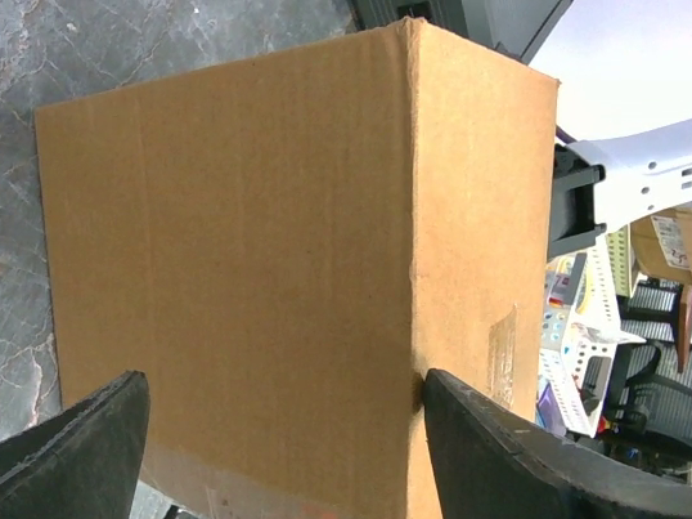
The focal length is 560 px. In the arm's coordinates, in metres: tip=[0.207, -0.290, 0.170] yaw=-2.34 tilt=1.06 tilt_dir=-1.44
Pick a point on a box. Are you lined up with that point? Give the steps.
Box: pixel (299, 192)
Going straight down, the gripper lands at: (22, 321)
Error right in the picture: about 0.011 m
Error up in the picture: about 0.049 m
Picture right, in the arm's axes = (cos(yaw), sin(yaw)) = (cos(-2.34), sin(-2.34)) = (-0.696, -0.718)
Picture up, in the arm's axes = (-sin(yaw), cos(yaw)) = (0.718, -0.696)
Move = error right * picture right + error up * picture up = 0.011 * (-0.696, -0.718) + 0.049 * (0.718, -0.696) = (0.028, -0.042) m
Target = tip + move = (0.207, -0.290) + (0.028, -0.042) = (0.235, -0.332) m
Length of the move = sqrt(0.028^2 + (-0.042)^2) = 0.050 m
Lined up (within 0.02 m)? 0.050 >= 0.02, so no
